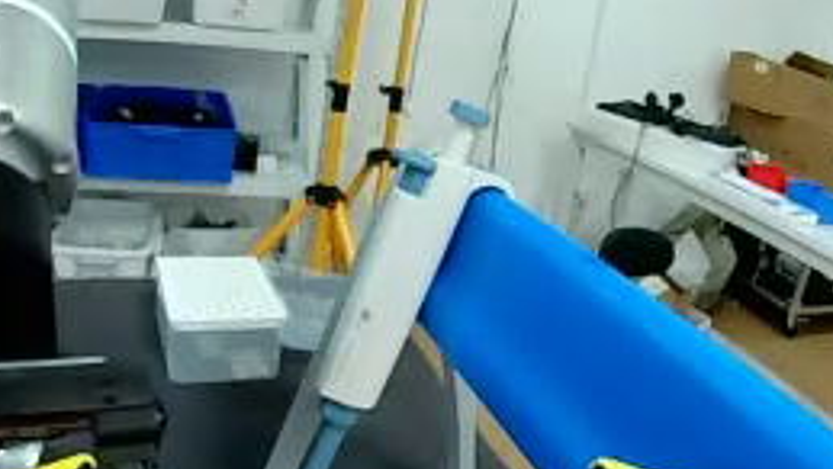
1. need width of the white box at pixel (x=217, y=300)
For the white box at pixel (x=217, y=300), the width is 10.8cm.
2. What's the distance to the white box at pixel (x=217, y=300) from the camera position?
From the look of it, the white box at pixel (x=217, y=300) is 59.3cm from the camera.
